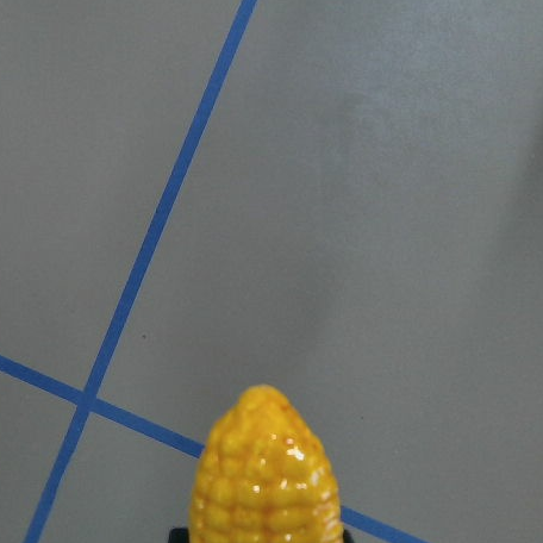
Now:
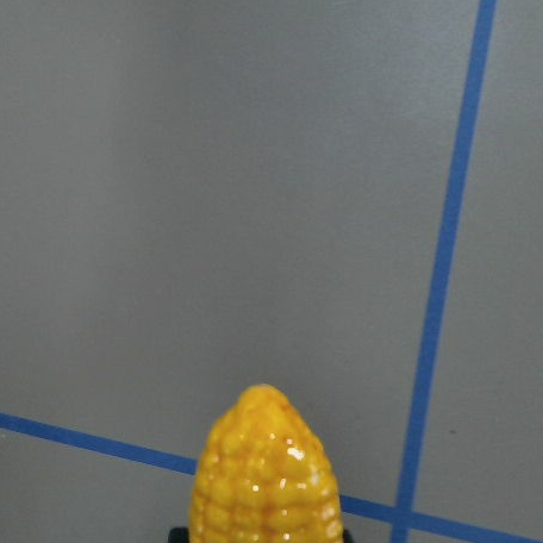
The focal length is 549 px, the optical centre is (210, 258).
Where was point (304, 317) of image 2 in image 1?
[48, 219]
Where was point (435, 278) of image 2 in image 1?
[162, 204]
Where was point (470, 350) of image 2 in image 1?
[177, 271]
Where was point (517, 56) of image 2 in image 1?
[271, 26]
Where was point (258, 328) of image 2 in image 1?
[9, 221]
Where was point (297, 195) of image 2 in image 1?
[64, 112]
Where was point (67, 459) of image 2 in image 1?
out of view
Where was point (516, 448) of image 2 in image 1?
[195, 360]
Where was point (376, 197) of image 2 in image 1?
[130, 126]
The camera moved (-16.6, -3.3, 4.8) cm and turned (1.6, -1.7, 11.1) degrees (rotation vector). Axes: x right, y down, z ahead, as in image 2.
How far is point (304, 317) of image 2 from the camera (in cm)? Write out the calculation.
Match in image 1: (48, 219)
Lens distortion: small
With the camera's turn undone = (48, 219) rotated by (-1.6, 1.7, -11.1) degrees = (63, 265)
Shift in x = 63 - 304 = -241 px
Pixels from centre = 63 - 210 = -147 px
Depth = (focal length * move right - pixels from centre * move ahead) / shift = (549 * (-16.6) - (-147) * 4.8) / (-241) = (-9113.4 - (-705.6)) / (-241) = -8407.8 / (-241) = 34.9 cm
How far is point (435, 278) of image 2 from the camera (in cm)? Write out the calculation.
Match in image 1: (162, 204)
Lens distortion: small
With the camera's turn undone = (162, 204) rotated by (-1.6, 1.7, -11.1) degrees = (170, 228)
Shift in x = 170 - 435 = -265 px
Pixels from centre = 170 - 210 = -40 px
Depth = (focal length * move right - pixels from centre * move ahead) / shift = (549 * (-16.6) - (-40) * 4.8) / (-265) = (-9113.4 - (-192)) / (-265) = -8921.4 / (-265) = 33.7 cm
